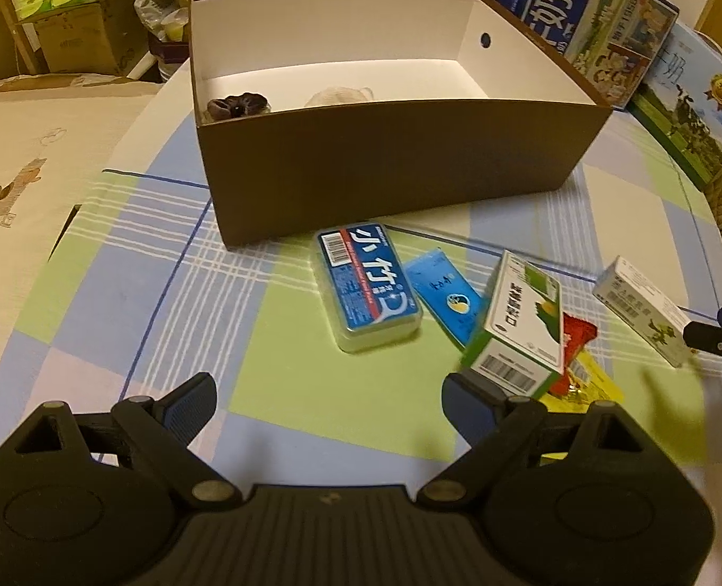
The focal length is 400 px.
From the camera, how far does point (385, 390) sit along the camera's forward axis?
251 millimetres

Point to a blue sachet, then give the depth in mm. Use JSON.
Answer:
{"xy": [445, 295], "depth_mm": 288}

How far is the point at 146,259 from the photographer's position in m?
0.27

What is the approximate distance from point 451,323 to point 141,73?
44.97 inches

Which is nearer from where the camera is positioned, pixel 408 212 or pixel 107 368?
pixel 107 368

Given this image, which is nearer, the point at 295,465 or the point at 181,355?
the point at 295,465

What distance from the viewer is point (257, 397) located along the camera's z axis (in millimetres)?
236

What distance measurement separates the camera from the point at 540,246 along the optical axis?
1.081 feet

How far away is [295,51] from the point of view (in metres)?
0.38

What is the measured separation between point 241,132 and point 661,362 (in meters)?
0.40

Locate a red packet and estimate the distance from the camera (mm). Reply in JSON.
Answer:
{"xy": [575, 338], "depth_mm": 257}

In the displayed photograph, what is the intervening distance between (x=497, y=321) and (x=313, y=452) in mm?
133

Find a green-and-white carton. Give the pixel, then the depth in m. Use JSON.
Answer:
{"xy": [524, 328], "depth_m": 0.217}

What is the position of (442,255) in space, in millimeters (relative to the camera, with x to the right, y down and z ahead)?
(65, -29, 310)

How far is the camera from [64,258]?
0.26m

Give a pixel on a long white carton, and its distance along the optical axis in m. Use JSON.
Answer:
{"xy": [644, 309], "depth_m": 0.285}

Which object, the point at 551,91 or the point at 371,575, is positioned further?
the point at 551,91

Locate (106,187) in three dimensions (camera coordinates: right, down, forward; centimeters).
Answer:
(-22.9, -9.5, 29.5)

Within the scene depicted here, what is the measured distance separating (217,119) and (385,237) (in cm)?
18.1

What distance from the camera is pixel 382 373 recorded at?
257mm

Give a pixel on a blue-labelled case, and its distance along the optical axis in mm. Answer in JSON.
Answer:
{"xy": [369, 287], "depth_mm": 251}

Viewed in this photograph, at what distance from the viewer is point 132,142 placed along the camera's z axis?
0.32m

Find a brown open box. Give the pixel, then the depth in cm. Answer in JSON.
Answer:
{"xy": [392, 169], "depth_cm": 26.3}
